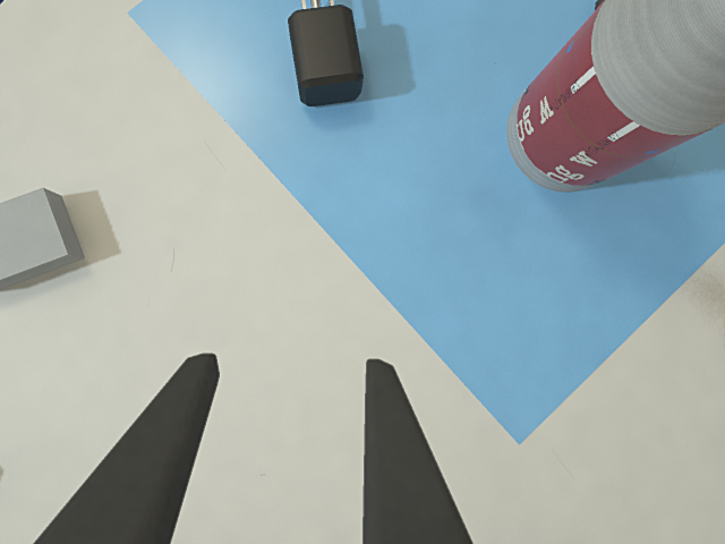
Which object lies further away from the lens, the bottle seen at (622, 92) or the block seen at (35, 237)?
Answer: The block
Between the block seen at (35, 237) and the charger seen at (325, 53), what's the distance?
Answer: Approximately 0.149 m
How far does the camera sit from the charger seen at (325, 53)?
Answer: Approximately 0.239 m
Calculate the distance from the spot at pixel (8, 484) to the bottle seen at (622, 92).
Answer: Approximately 0.294 m
